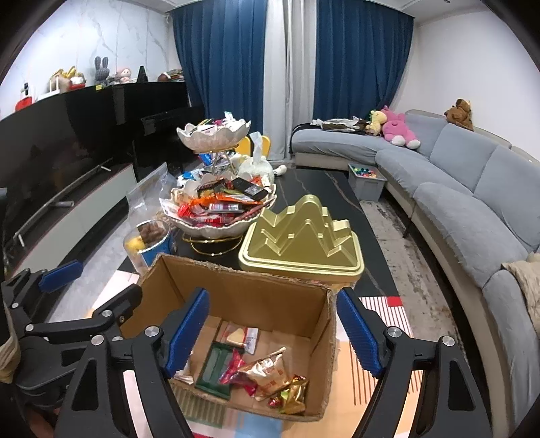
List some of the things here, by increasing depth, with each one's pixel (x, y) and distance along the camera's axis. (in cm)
- gold snack packet: [293, 402]; 19.5 cm
- red candy wrapper: [276, 401]; 21.1 cm
- gold snack packet: [269, 372]; 21.7 cm
- red candy wrapper: [232, 375]; 21.8 cm
- cardboard box: [298, 315]; 26.8 cm
- gold plastic container: [303, 241]; 30.9 cm
- red candy wrapper: [184, 210]; 43.4 cm
- red candy wrapper: [215, 220]; 44.4 cm
- gray plastic bin: [364, 188]; 148.7 cm
- pink plush toy: [396, 132]; 168.5 cm
- pink plush toy: [390, 116]; 184.3 cm

